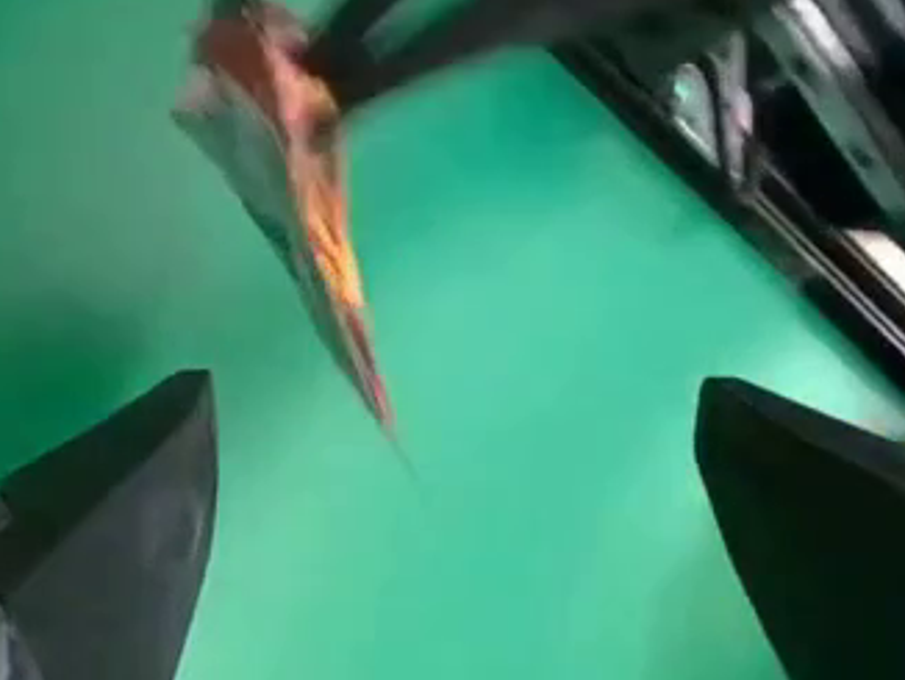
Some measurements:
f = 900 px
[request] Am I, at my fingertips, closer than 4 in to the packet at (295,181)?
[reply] yes
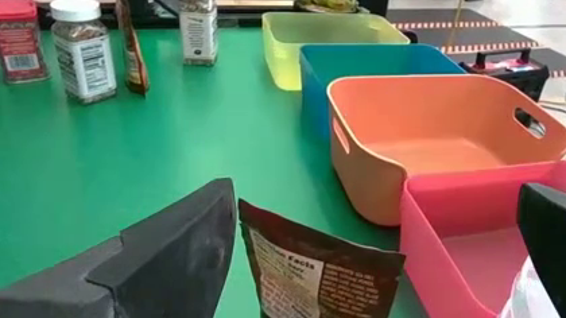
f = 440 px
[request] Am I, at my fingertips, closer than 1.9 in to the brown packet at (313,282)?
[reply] no
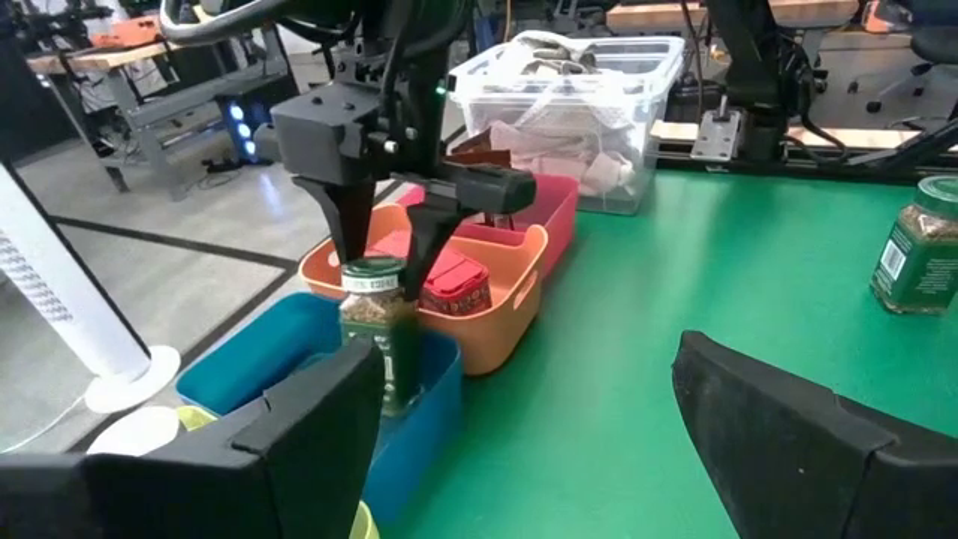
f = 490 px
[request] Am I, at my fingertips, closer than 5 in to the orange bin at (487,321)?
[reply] no
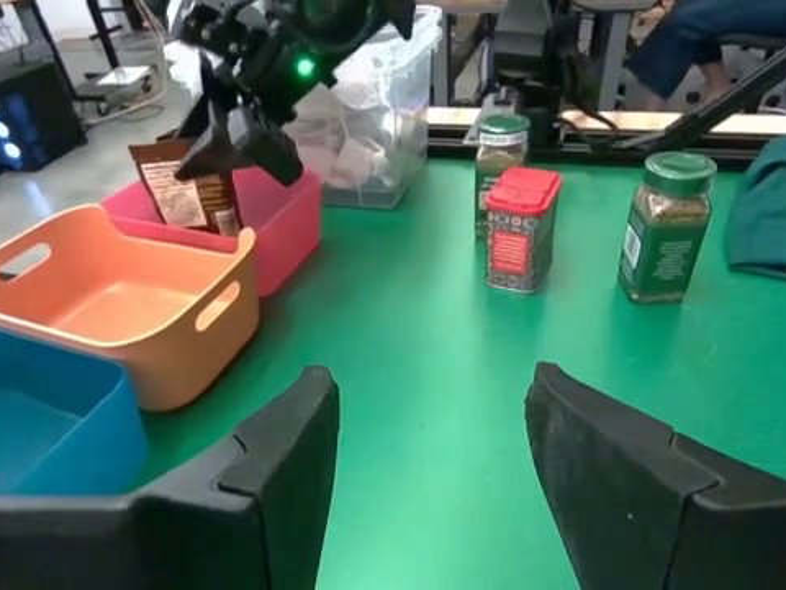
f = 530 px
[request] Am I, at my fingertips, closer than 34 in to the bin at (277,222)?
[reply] yes
